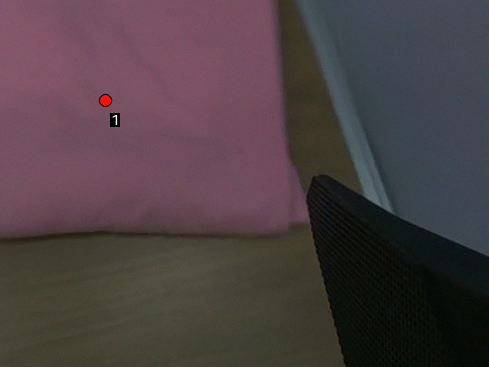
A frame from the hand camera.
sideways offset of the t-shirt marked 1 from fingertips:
1.4 in to the left
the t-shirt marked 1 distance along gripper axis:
7.2 in
